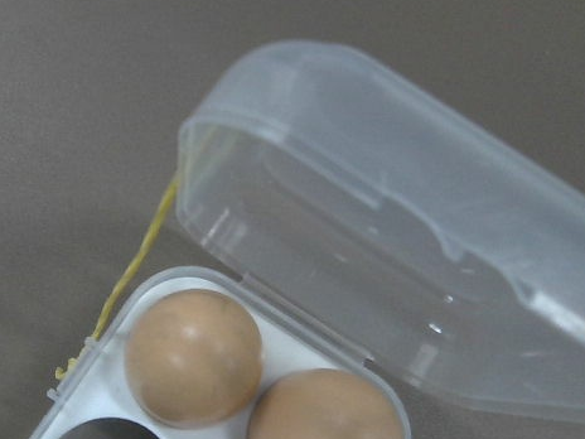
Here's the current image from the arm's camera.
the egg at 193,360 depth (from camera) - 16.0cm
the egg at 193,360 grip opening - 4.0cm
